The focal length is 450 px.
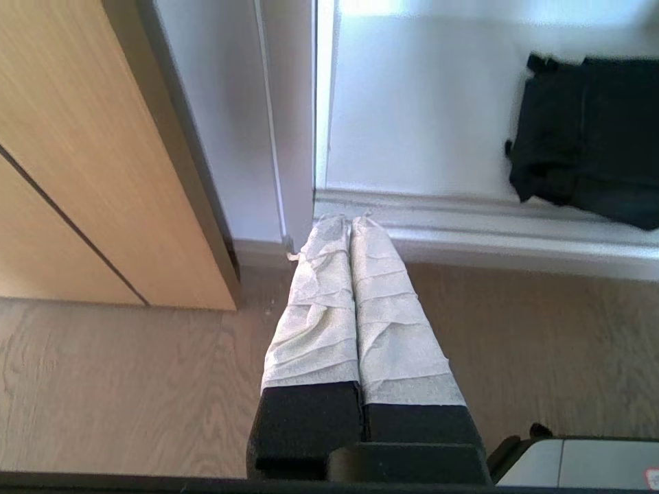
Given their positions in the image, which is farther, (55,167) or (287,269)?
(287,269)

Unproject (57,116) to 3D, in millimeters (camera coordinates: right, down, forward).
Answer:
(-208, -100, 326)

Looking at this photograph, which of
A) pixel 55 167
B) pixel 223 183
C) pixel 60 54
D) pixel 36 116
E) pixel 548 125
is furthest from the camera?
pixel 548 125

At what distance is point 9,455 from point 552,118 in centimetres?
104.3

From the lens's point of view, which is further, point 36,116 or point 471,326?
point 471,326

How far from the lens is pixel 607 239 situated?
0.762 metres

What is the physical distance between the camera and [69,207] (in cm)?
44.4

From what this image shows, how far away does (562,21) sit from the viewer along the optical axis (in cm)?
98.0

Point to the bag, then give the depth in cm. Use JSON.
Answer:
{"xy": [623, 137], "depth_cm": 73.5}

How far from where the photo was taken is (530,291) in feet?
2.612

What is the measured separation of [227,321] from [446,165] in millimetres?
478

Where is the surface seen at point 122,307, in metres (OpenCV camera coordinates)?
(-0.361, 0.106, 0.750)

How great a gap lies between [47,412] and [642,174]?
990 mm

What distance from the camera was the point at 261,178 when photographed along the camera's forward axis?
1.926 ft

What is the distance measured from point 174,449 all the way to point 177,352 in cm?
14.9

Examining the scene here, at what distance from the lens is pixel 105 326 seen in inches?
28.87

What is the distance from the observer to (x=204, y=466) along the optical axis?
0.647 metres

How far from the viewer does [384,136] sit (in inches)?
33.32
